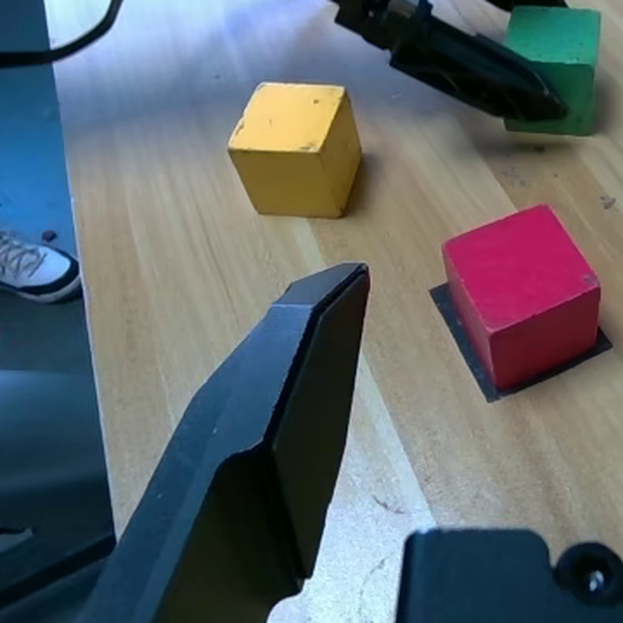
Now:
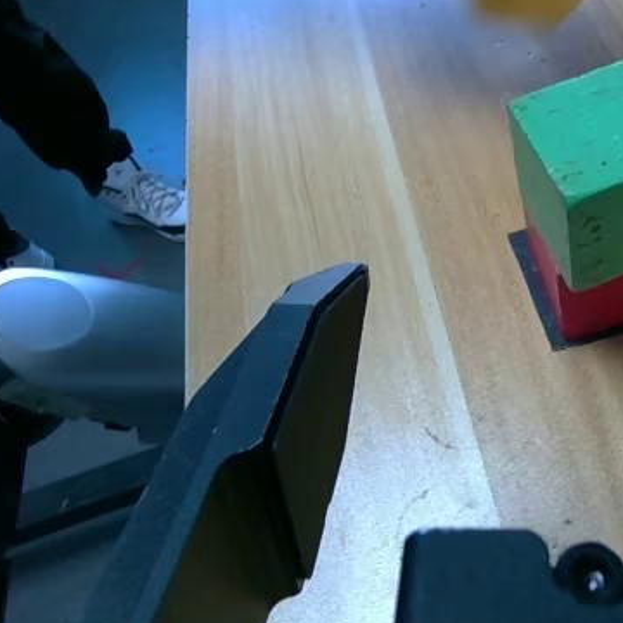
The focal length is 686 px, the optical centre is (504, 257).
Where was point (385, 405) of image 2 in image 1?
hidden
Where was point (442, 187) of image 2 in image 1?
[356, 248]
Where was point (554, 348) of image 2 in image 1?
[489, 400]
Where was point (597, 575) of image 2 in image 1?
on the gripper
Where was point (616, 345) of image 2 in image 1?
[547, 389]
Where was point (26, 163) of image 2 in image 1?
out of view
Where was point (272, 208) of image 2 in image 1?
[180, 285]
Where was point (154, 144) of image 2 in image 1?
[3, 197]
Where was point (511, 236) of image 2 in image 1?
[432, 292]
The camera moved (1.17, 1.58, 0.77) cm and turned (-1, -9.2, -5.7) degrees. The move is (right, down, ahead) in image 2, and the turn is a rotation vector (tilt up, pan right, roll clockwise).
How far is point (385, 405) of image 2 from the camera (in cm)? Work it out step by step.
In image 1: hidden, so can't triangulate
Depth by eye ≈ 22.6 cm
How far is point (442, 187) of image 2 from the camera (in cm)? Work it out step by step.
In image 1: (356, 248)
Lens distortion: small
Without the rotation = (356, 248) rotated by (1, 9.2, 5.7) degrees = (470, 227)
Disparity in y = 227 - 187 = 40 px
Pixels from centre = 227 - 257 = -30 px
Depth = (focal length · move down - pixels from centre · move ahead) / disparity = (686 · 1.58 - (-30) · 0.77) / 40 = (1083.88 - (-23.1)) / 40 = 1106.98 / 40 = 27.7 cm
